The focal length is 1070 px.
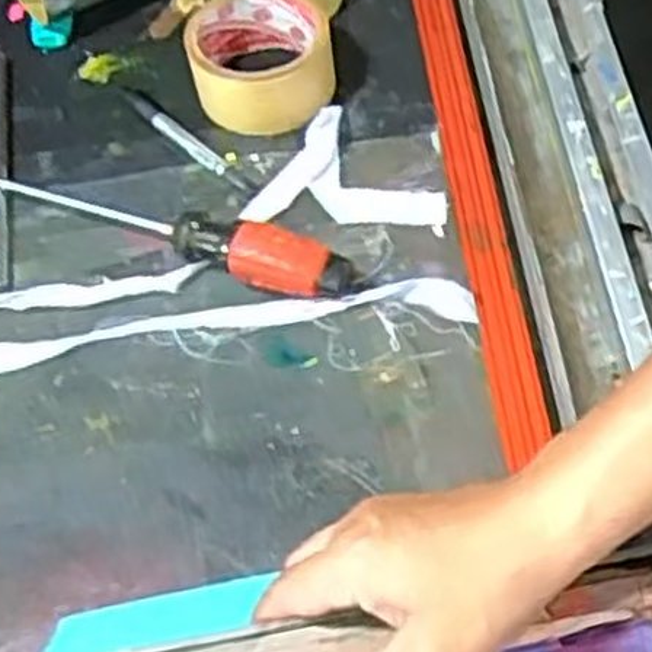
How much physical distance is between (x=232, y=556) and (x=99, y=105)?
325mm

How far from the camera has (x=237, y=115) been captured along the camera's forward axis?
683 mm

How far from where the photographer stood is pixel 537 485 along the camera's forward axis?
0.427 m

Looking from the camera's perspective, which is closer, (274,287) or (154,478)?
(154,478)

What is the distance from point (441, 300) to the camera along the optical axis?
60.3 cm

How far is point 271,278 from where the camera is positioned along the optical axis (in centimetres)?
61.0

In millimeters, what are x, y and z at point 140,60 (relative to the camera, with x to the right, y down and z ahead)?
(-122, -177, 727)

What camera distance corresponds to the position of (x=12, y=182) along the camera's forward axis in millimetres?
670

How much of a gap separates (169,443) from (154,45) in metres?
0.297

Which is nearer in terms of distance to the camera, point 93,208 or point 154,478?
point 154,478

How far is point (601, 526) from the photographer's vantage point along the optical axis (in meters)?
0.417

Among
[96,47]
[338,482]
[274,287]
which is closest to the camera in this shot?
[338,482]

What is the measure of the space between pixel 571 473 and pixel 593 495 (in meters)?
0.012

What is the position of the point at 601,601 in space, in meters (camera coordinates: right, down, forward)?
(0.118, 0.118, 0.451)

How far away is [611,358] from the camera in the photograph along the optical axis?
576 millimetres

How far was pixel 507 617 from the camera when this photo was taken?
1.392ft

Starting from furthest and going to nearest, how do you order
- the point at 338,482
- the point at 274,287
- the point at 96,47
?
the point at 96,47, the point at 274,287, the point at 338,482

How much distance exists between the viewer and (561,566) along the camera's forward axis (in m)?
0.421

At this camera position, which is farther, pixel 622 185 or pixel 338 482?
pixel 622 185

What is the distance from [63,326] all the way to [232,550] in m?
0.171

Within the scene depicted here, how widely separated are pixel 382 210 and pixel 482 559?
0.280 meters

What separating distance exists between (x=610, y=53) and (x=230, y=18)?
0.245 meters

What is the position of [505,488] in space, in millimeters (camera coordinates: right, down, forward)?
(74, 67, 437)
